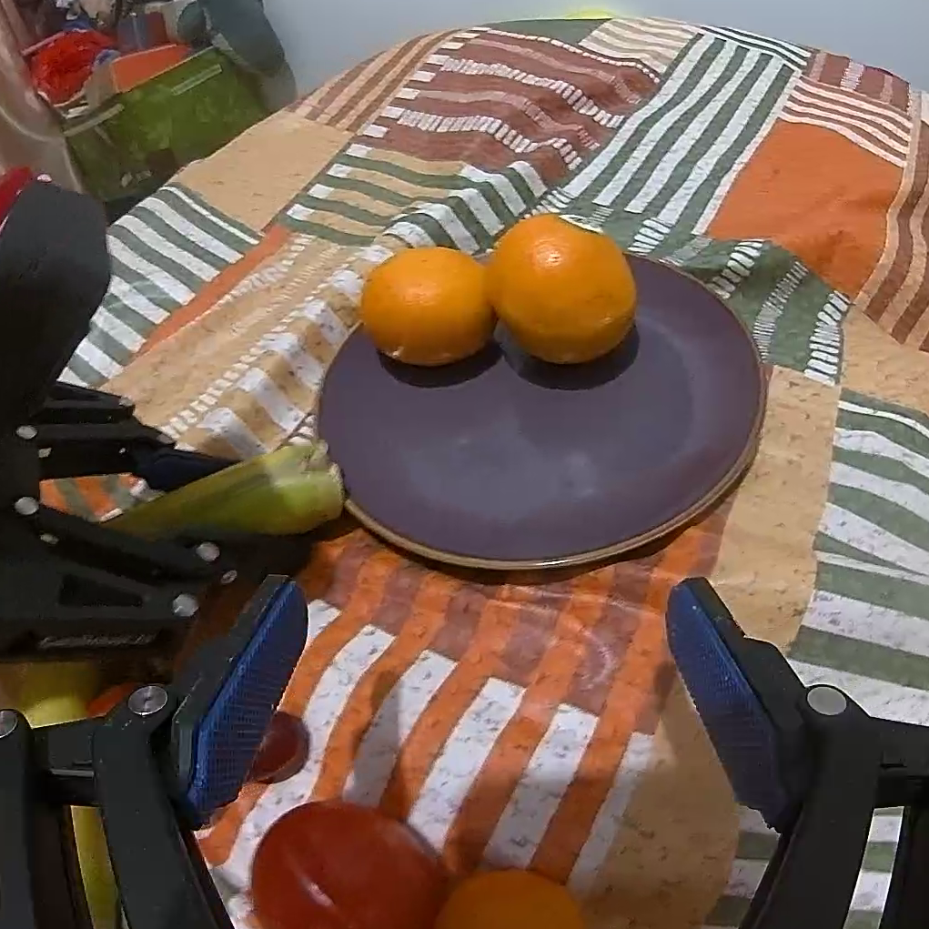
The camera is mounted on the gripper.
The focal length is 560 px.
Which side edge, right or left, could the patchwork cloth at (921, 546) reach with the shorter sideways trip?
Options: right | left
Answer: right
Moving the patchwork cloth at (921, 546) which way, right or left, would make it less off-centre in the picture?
Options: right | left
Answer: left
If pixels are streamed from the bottom row upward, does the small orange at (426, 311) arrive before the red tomato at (350, 891)?
Options: no | yes
Answer: no
